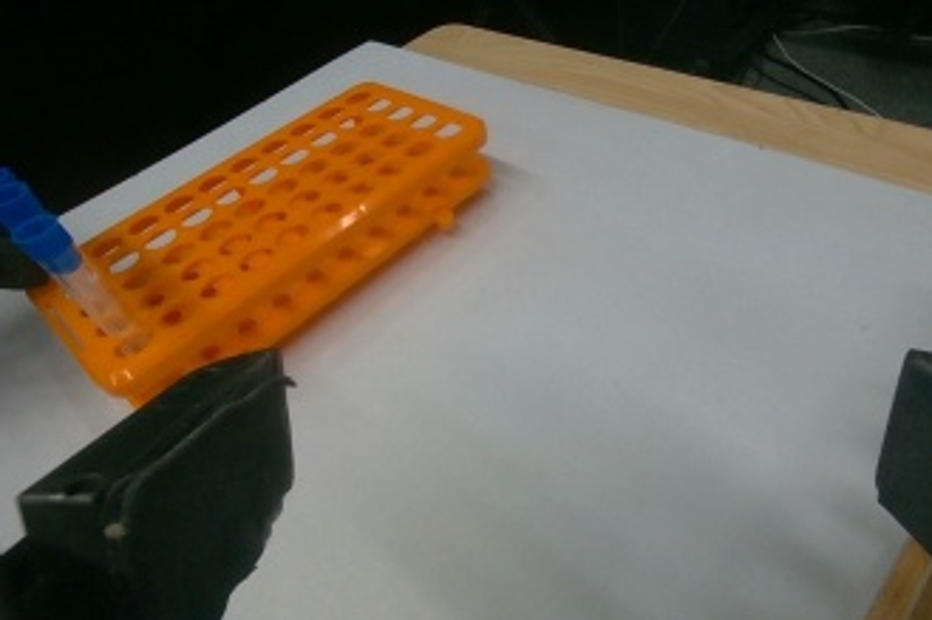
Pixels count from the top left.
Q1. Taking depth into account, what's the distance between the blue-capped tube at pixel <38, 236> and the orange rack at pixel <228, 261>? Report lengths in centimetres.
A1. From the blue-capped tube at pixel <38, 236> to the orange rack at pixel <228, 261> it is 8.7 centimetres.

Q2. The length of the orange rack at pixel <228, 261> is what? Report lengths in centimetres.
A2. The real-world length of the orange rack at pixel <228, 261> comes to approximately 23.9 centimetres.

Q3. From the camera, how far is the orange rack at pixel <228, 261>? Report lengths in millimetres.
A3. Relative to the camera, the orange rack at pixel <228, 261> sits at a depth of 310 millimetres.

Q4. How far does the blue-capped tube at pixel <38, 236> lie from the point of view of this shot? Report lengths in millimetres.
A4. In camera coordinates, the blue-capped tube at pixel <38, 236> has a depth of 230 millimetres.

